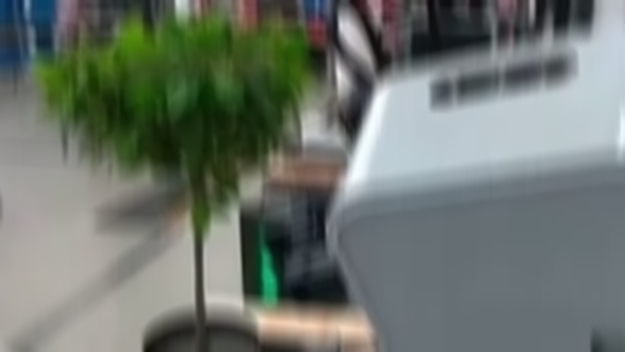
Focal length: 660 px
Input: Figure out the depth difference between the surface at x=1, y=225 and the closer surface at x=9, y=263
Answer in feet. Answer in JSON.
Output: {"estimate_ft": 2.0}
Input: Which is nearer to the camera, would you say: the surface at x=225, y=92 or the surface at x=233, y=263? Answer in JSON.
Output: {"estimate": "surface at x=225, y=92"}
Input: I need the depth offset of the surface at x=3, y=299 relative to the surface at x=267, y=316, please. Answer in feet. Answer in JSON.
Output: {"estimate_ft": 7.4}
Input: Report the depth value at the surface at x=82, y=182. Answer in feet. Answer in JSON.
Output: {"estimate_ft": 16.9}
